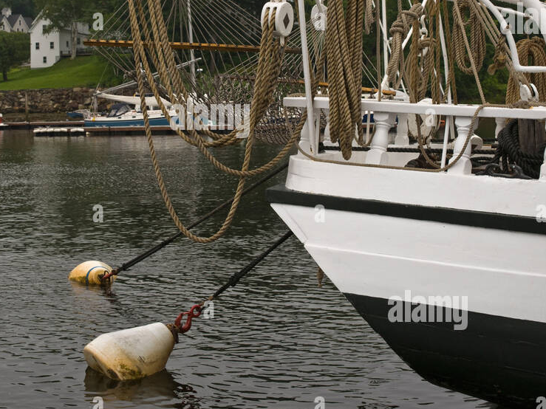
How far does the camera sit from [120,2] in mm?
66950

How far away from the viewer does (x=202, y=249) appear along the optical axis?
1732 cm

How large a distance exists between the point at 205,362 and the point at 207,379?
59cm

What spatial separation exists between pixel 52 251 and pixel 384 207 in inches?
428

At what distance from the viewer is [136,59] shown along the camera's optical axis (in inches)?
346

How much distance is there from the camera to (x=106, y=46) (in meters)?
30.9

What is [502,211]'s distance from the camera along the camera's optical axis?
7.47 meters

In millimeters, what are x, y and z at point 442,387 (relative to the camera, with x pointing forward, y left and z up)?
(9016, -1582, -1705)

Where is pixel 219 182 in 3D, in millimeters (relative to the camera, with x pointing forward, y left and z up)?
(28804, 1659, 669)

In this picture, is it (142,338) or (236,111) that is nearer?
(142,338)

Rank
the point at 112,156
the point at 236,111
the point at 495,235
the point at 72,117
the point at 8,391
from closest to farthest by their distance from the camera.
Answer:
1. the point at 495,235
2. the point at 8,391
3. the point at 236,111
4. the point at 112,156
5. the point at 72,117

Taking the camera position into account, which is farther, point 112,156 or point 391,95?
point 112,156

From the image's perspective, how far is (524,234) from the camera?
24.3 ft

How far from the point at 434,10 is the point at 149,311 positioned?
19.6 feet

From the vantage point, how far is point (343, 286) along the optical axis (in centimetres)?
815

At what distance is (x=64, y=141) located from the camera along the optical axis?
5621cm

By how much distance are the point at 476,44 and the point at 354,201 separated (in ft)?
14.5

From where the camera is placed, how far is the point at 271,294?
13708 millimetres

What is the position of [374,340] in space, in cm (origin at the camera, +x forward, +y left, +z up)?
(1135, -120, -161)

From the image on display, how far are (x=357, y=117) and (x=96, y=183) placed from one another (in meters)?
22.7

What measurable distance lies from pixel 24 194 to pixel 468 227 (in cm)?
2118

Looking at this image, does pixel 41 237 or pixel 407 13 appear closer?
pixel 407 13

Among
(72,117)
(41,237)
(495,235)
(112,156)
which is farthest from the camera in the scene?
(72,117)
